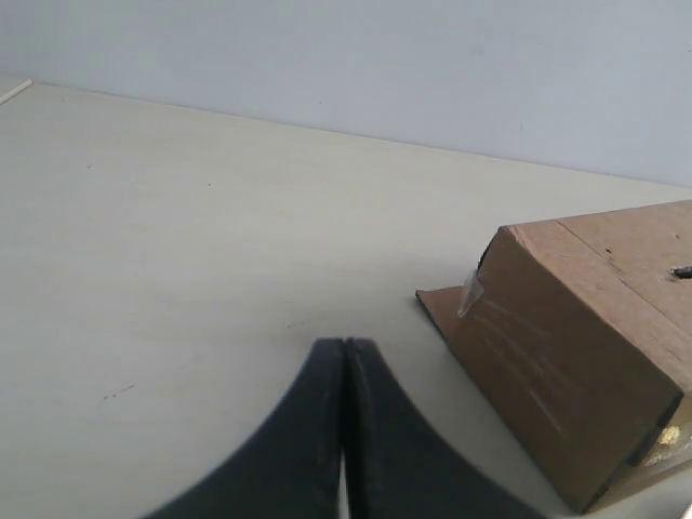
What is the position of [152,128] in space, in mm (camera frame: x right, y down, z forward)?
(-218, -123, 611)

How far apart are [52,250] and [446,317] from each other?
304 millimetres

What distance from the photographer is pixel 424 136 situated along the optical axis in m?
0.677

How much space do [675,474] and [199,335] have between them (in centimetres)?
30.8

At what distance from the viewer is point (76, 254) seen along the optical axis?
409 mm

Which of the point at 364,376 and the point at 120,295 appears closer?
the point at 364,376

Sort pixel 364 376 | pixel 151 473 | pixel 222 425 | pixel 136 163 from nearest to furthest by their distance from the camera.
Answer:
pixel 364 376 < pixel 151 473 < pixel 222 425 < pixel 136 163

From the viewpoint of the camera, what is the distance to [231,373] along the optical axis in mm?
338

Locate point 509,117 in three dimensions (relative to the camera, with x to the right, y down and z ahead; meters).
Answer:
(0.203, -0.145, 0.656)

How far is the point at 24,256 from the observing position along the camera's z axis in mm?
398

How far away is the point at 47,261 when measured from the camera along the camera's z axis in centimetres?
39.9

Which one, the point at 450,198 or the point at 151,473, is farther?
the point at 450,198

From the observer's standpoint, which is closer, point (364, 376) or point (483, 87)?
point (364, 376)

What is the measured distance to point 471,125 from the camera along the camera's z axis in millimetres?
664

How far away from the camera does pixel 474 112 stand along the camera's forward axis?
25.76 inches

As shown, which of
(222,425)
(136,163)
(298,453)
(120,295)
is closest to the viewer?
(298,453)

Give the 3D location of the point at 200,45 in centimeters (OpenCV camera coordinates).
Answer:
(-16.6, -22.0, 62.2)

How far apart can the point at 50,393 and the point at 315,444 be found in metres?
0.291

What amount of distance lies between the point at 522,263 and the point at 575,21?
1.299 feet

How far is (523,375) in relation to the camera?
318mm

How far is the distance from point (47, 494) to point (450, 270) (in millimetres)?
329

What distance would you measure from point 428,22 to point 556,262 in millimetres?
381

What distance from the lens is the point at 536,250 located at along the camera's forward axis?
314mm
